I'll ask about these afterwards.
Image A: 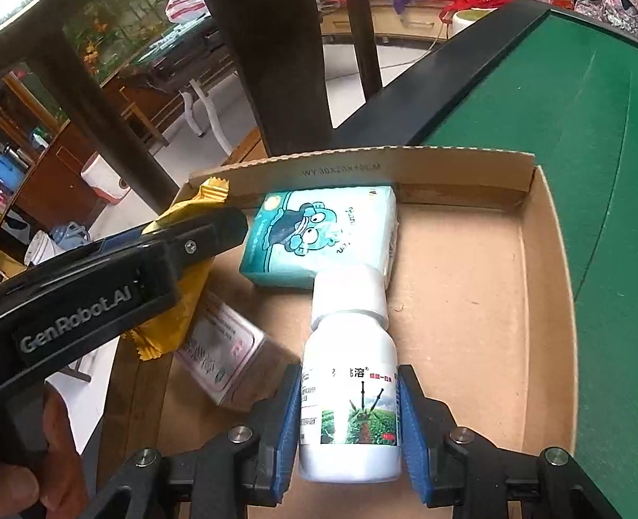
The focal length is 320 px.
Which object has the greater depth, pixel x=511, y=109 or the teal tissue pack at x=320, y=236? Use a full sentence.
Of the pair pixel x=511, y=109 and the teal tissue pack at x=320, y=236, the one farther out is pixel x=511, y=109.

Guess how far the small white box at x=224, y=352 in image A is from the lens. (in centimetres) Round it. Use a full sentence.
From where the picture was taken, the small white box at x=224, y=352 in image A is about 13 cm away.

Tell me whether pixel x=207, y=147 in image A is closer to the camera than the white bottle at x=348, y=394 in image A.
no

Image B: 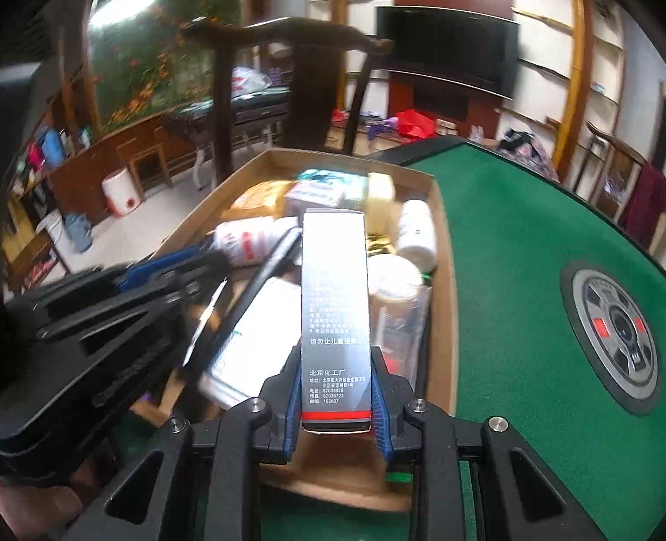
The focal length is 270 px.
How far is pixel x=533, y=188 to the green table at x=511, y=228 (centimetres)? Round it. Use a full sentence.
The vector from pixel x=533, y=188 to the green table at x=511, y=228 has a length of 25 cm.

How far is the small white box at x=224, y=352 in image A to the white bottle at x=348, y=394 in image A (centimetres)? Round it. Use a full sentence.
The vector from the small white box at x=224, y=352 in image A to the white bottle at x=348, y=394 in image A has a length of 6 cm.

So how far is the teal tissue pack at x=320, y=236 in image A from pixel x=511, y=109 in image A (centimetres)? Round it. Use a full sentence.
The segment joining the teal tissue pack at x=320, y=236 in image A and pixel x=511, y=109 in image A has a length of 20 cm.

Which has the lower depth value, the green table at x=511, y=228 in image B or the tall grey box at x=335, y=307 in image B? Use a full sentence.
Between the tall grey box at x=335, y=307 in image B and the green table at x=511, y=228 in image B, the nearer to the camera turns out to be the tall grey box.

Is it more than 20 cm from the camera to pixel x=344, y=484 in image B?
no

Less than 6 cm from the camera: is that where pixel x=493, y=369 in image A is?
no

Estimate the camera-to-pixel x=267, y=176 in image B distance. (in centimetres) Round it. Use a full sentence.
Pixel x=267, y=176 in image B sits 31 cm from the camera.

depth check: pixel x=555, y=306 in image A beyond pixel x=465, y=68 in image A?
no

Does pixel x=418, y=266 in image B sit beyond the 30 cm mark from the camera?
no

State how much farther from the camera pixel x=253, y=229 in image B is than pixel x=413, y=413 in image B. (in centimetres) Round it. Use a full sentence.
The front-to-back separation from pixel x=413, y=413 in image B back to pixel x=253, y=229 in image B is 12 cm.

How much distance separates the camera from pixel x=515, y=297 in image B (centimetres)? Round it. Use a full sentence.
From the lens, pixel x=515, y=297 in image B is about 21 cm away.

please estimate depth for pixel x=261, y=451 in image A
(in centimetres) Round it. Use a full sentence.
Pixel x=261, y=451 in image A is at a depth of 7 cm.

